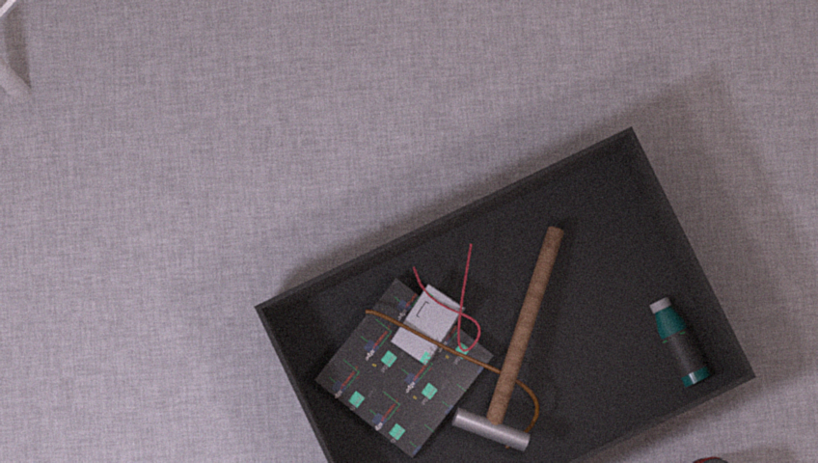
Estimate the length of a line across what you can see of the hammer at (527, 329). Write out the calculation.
Real span ≈ 33.3 cm
Edges: (488, 437), (564, 232)
Span in pixels = √((564 − 488)² + (437 − 232)²) = 219 px
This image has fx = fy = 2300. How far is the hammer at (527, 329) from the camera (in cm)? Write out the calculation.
Depth = focal length × real span ÷ span in pixels = 2300 × 33.3 ÷ 219 = 349.7 cm
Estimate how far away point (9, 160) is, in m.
3.472
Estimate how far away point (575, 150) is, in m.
3.474
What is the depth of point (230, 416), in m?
3.428
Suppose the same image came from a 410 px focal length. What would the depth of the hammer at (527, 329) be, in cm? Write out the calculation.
Depth = focal length × real span ÷ span in pixels = 410 × 33.3 ÷ 219 = 62.3 cm
